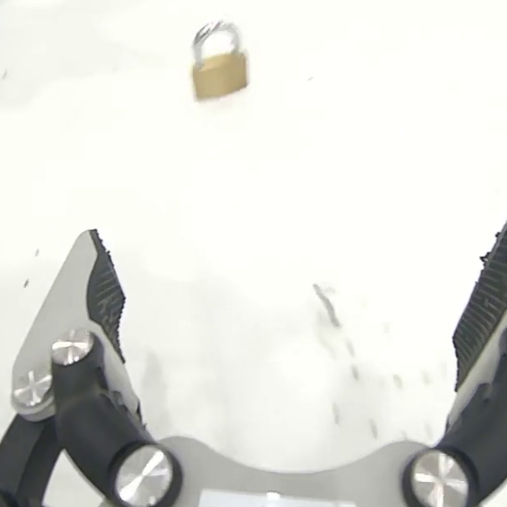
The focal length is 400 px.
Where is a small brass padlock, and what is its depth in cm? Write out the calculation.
Position in the image: (223, 73)
Edge pixels: (194, 62), (245, 55)
Span in the image = √((245 − 194)² + (62 − 55)²) = 51 px
True span ≈ 4.0 cm
Depth = focal length × true span / span in the image = 400 × 4.0 / 51 = 31.4 cm
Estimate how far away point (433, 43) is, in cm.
37.5
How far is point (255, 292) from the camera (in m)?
0.25
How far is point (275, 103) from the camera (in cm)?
32.5
